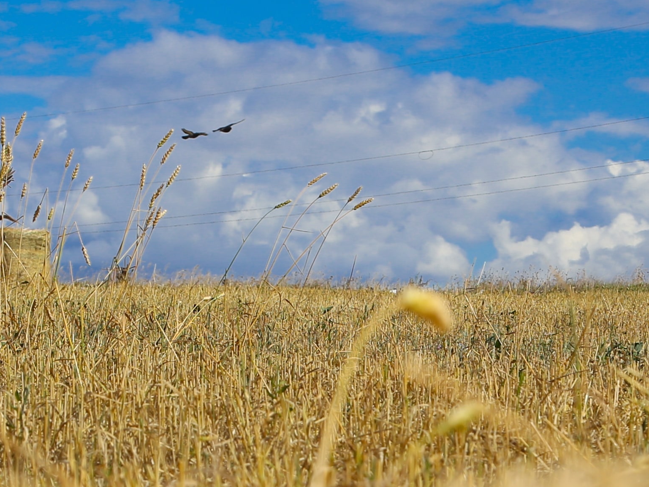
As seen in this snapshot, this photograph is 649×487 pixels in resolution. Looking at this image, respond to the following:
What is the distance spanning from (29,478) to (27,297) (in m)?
3.66

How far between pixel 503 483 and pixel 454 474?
21.3 inches

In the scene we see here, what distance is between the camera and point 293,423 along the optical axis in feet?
10.5

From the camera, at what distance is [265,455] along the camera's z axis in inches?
99.5

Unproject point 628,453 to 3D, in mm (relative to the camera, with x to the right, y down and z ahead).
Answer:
(735, 519, 3061)

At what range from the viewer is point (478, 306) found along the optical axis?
954cm

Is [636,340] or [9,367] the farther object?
[636,340]

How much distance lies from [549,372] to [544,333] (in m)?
2.32

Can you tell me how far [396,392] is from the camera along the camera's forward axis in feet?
12.8

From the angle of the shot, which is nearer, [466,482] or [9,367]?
[466,482]

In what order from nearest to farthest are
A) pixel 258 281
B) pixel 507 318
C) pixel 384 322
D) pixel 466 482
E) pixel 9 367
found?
pixel 466 482 → pixel 9 367 → pixel 384 322 → pixel 507 318 → pixel 258 281

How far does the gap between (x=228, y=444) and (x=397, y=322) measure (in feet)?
12.7

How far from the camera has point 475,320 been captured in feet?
25.4

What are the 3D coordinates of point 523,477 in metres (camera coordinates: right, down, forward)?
(0.40, 0.48, 2.50)

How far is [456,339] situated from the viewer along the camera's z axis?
634cm

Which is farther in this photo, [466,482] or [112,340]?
[112,340]

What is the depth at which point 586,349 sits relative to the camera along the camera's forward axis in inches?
246

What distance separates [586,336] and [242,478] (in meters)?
5.02

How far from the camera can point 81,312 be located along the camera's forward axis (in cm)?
533

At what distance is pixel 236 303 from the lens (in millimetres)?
7033

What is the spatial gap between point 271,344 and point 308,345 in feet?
0.54

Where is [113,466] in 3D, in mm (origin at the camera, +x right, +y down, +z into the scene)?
(-475, 507, 2615)

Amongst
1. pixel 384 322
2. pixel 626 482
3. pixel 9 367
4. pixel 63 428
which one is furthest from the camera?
pixel 384 322
